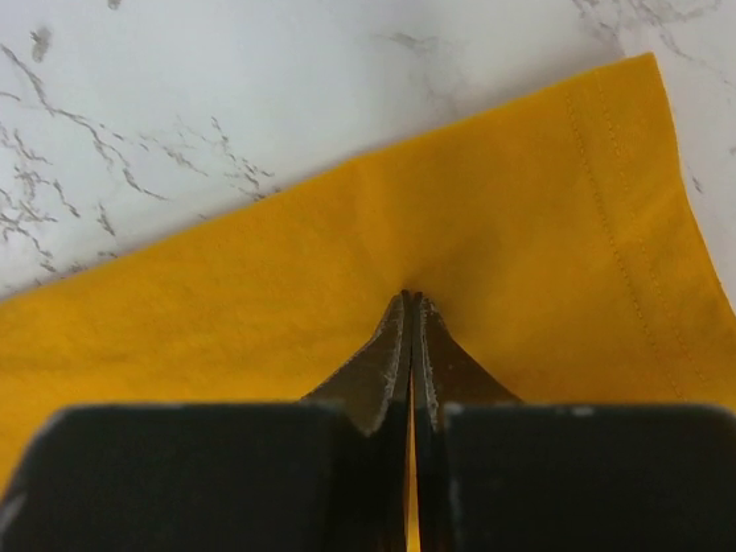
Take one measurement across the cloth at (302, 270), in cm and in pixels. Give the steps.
Actual size ≈ 19.5 cm
Opposite edges: (46, 285), (704, 248)
Size in the image = √((704 - 46)² + (285 - 248)²) = 659 px
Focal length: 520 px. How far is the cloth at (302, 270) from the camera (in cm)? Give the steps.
Distance from the camera = focal length · actual size / size in the image = 520 · 19.5 / 659 = 15.4 cm
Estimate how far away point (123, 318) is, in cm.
15.4
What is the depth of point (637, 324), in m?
0.14
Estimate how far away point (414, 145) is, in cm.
14.3
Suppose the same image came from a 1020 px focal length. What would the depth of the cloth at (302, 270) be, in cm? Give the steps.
Distance from the camera = focal length · actual size / size in the image = 1020 · 19.5 / 659 = 30.2 cm
